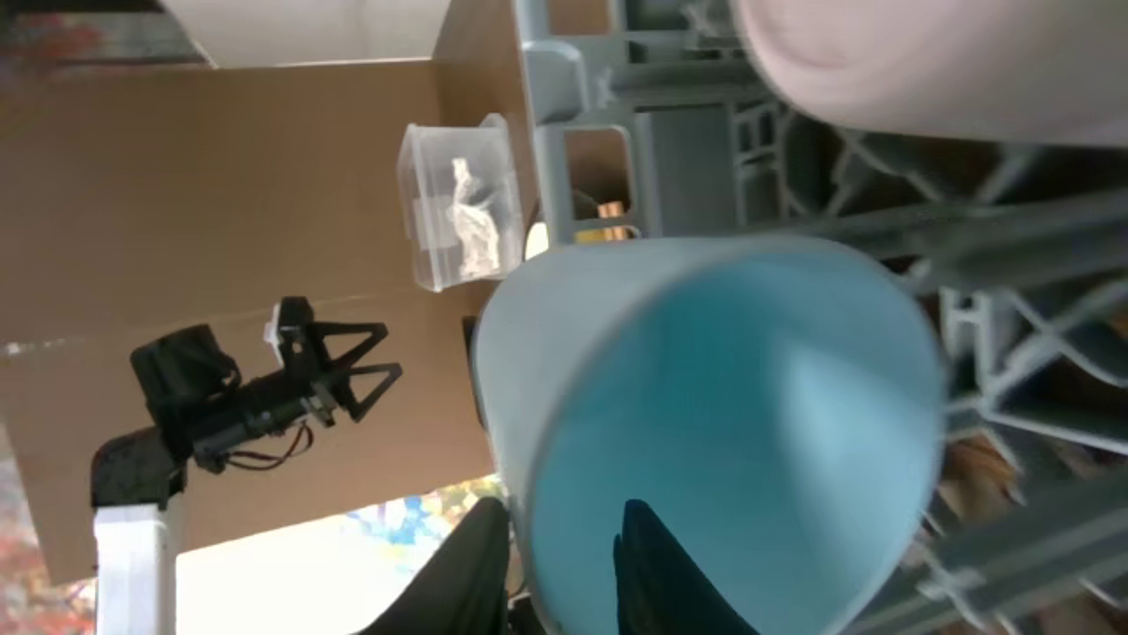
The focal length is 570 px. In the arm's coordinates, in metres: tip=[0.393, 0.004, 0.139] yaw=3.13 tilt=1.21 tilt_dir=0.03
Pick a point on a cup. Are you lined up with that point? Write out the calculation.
Cup: pixel (741, 406)
Going straight down, the gripper lands at: (864, 437)
Error right in the image ≈ -0.029 m
Error up in the image ≈ -0.009 m, ignoring height (the point only appears above the landing spot because of the viewpoint)
Image right, in the arm's axes = (cos(yaw), sin(yaw)) = (cos(3.13), sin(3.13)) = (-1.000, 0.012)
Image up, in the arm's axes = (-sin(yaw), cos(yaw)) = (-0.012, -1.000)
Move = error right * image right + error up * image up = -0.029 * (-1.000, 0.012) + (-0.009) * (-0.012, -1.000) = (0.029, 0.009) m
New position = tip + move = (0.393, 0.004) + (0.029, 0.009) = (0.422, 0.013) m
Distance to move = sqrt(0.029^2 + 0.009^2) = 0.030 m
Lined up (within 0.02 m)? 0.030 >= 0.02, so no
